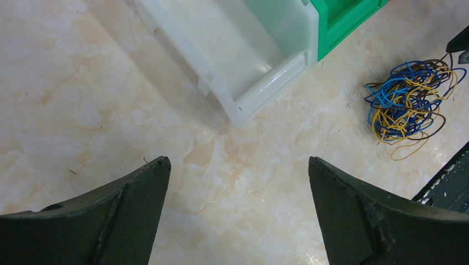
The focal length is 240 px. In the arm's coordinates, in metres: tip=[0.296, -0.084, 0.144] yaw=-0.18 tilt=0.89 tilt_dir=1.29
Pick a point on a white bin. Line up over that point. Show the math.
White bin: pixel (245, 41)
Spot straight below the gripper: (224, 150)
Offset right in the picture ≈ 0.024 m
Offset up in the picture ≈ 0.129 m
Picture right, in the arm's axes = (cos(yaw), sin(yaw)) = (cos(-0.18), sin(-0.18)) = (0.984, -0.179)
Picture up, in the arm's axes = (-sin(yaw), cos(yaw)) = (0.179, 0.984)
Move = offset right × picture right + offset up × picture up = 0.024 × (0.984, -0.179) + 0.129 × (0.179, 0.984) = (0.047, 0.123) m
Goal = tip + move = (0.296, -0.084) + (0.047, 0.123) = (0.343, 0.039) m
Distance to move = √(0.047² + 0.123²) = 0.132 m
Already lined up (within 0.02 m)? 0.132 ≥ 0.02, so no
